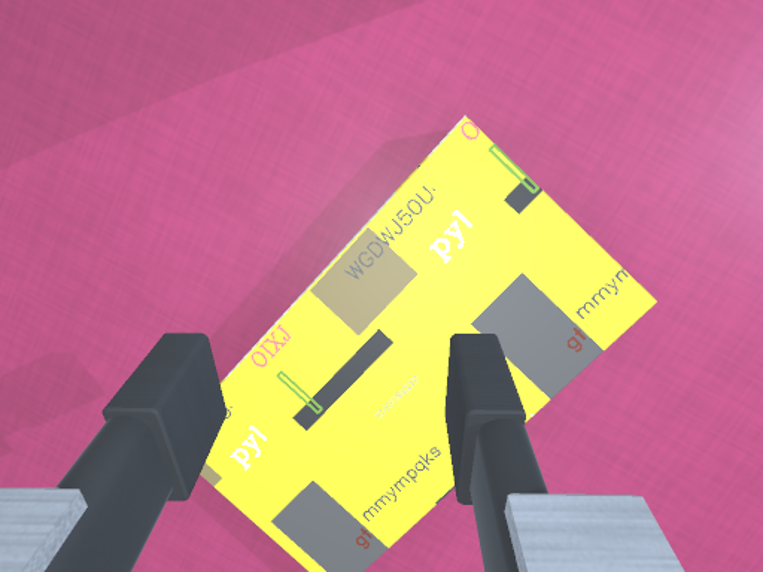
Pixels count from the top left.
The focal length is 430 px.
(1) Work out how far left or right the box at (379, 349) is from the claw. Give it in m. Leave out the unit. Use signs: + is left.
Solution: -0.009
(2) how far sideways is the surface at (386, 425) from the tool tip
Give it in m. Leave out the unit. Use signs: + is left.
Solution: -0.013
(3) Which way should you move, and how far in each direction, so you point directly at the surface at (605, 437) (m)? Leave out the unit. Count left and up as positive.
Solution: (-0.128, -0.107)
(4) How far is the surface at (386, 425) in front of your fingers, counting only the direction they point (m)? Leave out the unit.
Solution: 0.068
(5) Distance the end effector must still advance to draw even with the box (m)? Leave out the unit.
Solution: 0.081
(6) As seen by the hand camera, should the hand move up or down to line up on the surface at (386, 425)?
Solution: down
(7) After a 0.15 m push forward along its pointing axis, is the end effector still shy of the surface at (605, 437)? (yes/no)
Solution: No.
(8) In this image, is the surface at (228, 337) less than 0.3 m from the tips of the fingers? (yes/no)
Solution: Yes.
